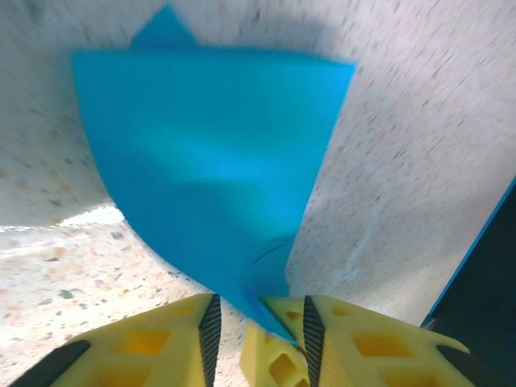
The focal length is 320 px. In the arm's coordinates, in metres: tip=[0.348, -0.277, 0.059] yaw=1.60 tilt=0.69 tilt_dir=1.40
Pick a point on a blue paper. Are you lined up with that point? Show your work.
Blue paper: at (208, 137)
Going straight down, the gripper lands at: (187, 226)
Gap right in the picture ≈ 0.013 m
Gap up in the picture ≈ 0.035 m
Picture right, in the arm's axes = (cos(yaw), sin(yaw)) = (cos(1.60), sin(1.60)) = (-0.029, 1.000)
Picture up, in the arm's axes = (-sin(yaw), cos(yaw)) = (-1.000, -0.029)
Move = gap right · picture right + gap up · picture up = 0.013 · (-0.029, 1.000) + 0.035 · (-1.000, -0.029) = (-0.035, 0.012) m
New position = tip + move = (0.348, -0.277) + (-0.035, 0.012) = (0.313, -0.265) m
Length of the move = √((-0.035)² + 0.012²) = 0.037 m
Lined up (within 0.02 m)? 0.037 ≥ 0.02, so no
